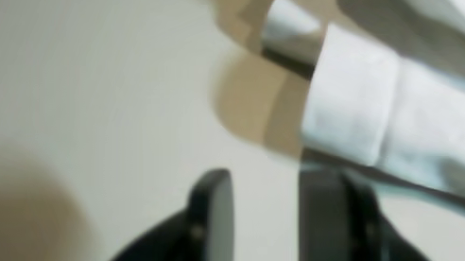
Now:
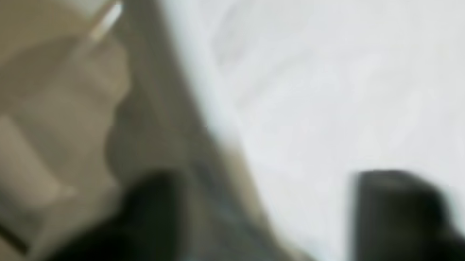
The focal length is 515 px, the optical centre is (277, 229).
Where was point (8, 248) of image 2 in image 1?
[299, 74]
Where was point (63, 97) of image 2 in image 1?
out of view
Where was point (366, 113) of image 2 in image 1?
out of view
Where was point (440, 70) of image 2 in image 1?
out of view
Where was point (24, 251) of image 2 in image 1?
[308, 74]
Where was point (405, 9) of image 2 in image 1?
out of view
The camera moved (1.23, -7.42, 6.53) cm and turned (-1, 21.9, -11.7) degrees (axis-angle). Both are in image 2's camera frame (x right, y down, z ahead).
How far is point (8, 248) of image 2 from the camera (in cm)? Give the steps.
Same point in image 1: (299, 74)
Lens distortion: small
Corrected for the turn = (299, 74) rotated by (1, -21.9, 11.7) degrees = (131, 44)
Disparity in y = 44 - 248 = -204 px
Pixels from centre = 44 - 229 = -185 px
Depth = (focal length × move down - pixels from centre × move ahead) / disparity = (515 × (-7.42) - (-185) × 6.53) / (-204) = (-3821.3 - (-1208.05)) / (-204) = -2613.25 / (-204) = 12.8 cm
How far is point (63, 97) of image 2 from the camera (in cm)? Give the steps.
Same point in image 1: out of view, so can't triangulate
Depth ≈ 13.8 cm
